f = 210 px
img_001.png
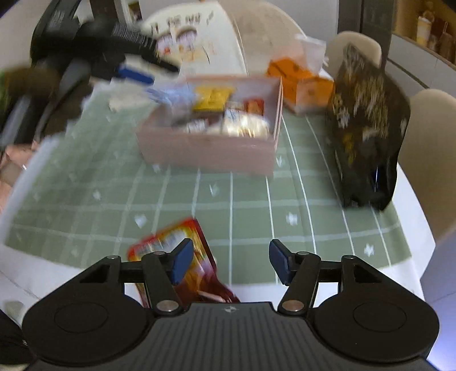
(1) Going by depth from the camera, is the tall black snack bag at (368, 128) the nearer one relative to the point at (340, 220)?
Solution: Yes
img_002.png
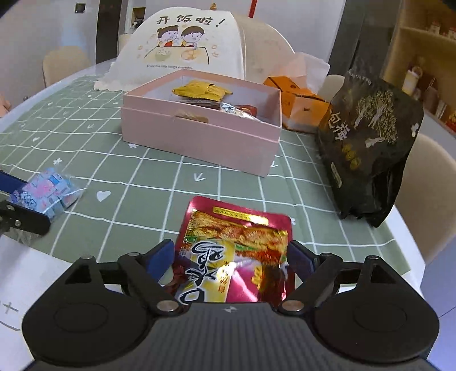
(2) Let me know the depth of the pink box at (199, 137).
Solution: Roughly 234 millimetres
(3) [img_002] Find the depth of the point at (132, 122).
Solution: Roughly 234 millimetres
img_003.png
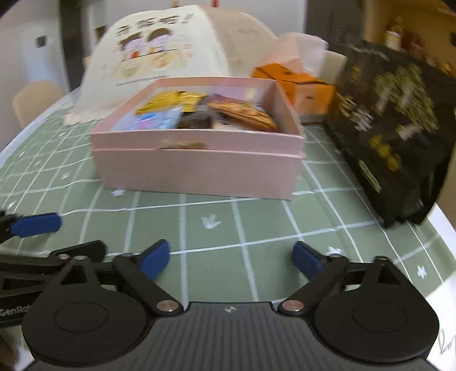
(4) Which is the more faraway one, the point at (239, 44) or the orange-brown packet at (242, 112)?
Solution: The point at (239, 44)
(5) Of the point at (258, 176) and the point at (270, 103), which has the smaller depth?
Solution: The point at (258, 176)
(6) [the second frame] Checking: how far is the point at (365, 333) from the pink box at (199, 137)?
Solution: Roughly 231 millimetres
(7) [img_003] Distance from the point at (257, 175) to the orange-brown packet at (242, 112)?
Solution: Roughly 94 millimetres
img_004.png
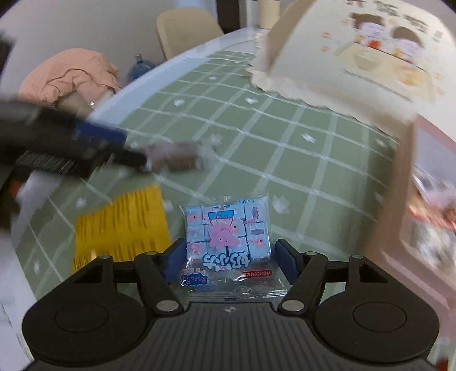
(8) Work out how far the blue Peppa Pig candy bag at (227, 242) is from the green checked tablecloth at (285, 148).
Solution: Roughly 137 millimetres
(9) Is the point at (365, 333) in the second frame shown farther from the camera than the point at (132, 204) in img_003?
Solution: No
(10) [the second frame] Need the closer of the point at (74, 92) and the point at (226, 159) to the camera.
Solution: The point at (226, 159)
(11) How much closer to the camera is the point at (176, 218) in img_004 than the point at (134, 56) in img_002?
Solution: 220 millimetres
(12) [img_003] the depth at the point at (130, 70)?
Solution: Roughly 341 millimetres
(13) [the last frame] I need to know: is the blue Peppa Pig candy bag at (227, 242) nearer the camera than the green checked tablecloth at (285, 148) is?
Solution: Yes
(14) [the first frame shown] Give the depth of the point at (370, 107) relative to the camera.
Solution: Roughly 190 millimetres
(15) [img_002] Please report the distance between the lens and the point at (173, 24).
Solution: Roughly 387 millimetres
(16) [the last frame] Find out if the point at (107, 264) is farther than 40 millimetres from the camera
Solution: Yes
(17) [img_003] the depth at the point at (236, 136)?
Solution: Roughly 157 millimetres
